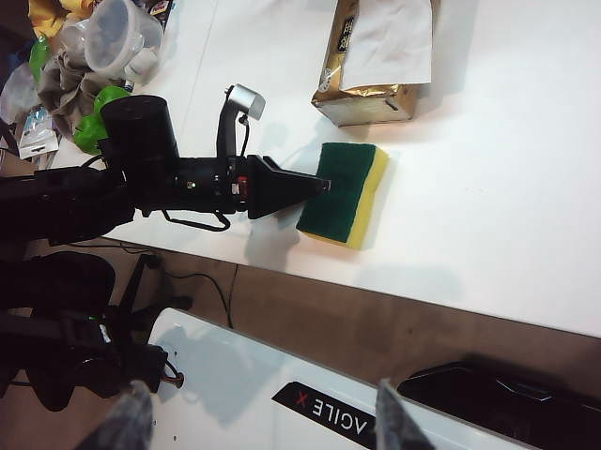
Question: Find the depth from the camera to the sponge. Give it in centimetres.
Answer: The camera is 42.8cm from the sponge.

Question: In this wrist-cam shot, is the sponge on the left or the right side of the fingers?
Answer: Should be right.

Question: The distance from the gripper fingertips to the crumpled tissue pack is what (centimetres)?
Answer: 37.3cm in a straight line.

